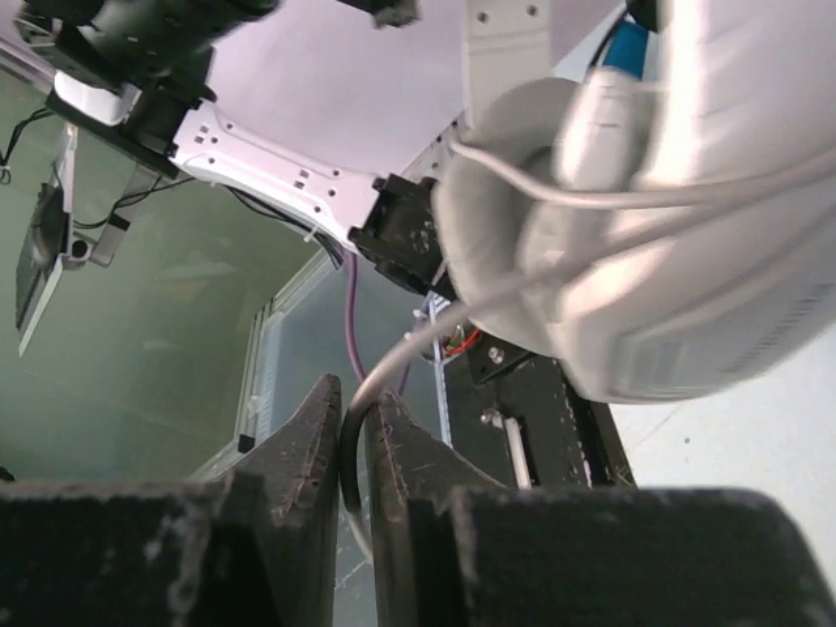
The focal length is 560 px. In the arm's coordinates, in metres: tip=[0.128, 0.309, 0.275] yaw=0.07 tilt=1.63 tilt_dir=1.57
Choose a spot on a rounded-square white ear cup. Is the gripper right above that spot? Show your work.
Rounded-square white ear cup: at (486, 214)
Spot straight below the gripper: (798, 594)
Error right in the picture ≈ 0.022 m, after correcting for the viewing angle (in raw pixels, the point is left of the landing spot)
Error up in the picture ≈ 0.095 m
Picture right, in the arm's axes = (cos(yaw), sin(yaw)) = (cos(0.07), sin(0.07)) = (0.998, 0.070)
Picture up, in the arm's axes = (-sin(yaw), cos(yaw)) = (-0.070, 0.998)
Move = error right * picture right + error up * picture up = 0.022 * (0.998, 0.070) + 0.095 * (-0.070, 0.998) = (0.015, 0.096) m
New position = tip + move = (0.128, 0.309) + (0.015, 0.096) = (0.143, 0.405) m
Distance to move = sqrt(0.015^2 + 0.096^2) = 0.097 m
Lined up (within 0.02 m)? 0.097 >= 0.02, so no
